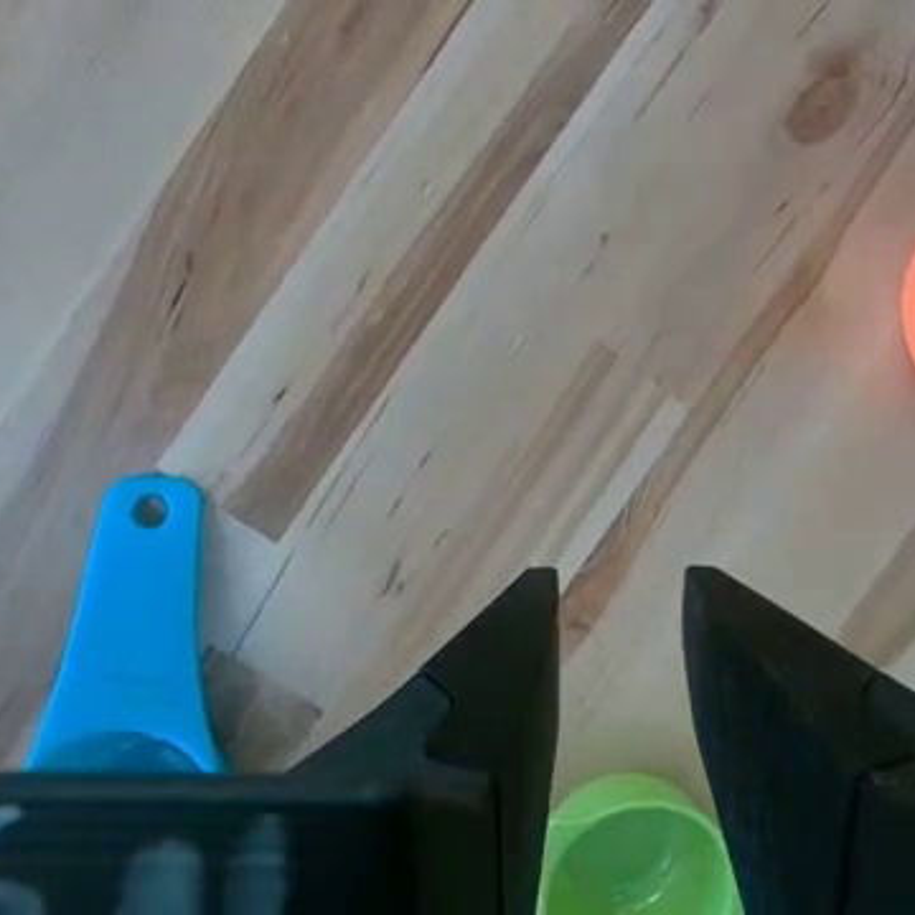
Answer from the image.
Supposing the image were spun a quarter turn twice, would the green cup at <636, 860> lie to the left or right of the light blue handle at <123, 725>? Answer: left
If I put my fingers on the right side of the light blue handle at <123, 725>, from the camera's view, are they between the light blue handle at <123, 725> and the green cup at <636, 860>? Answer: yes
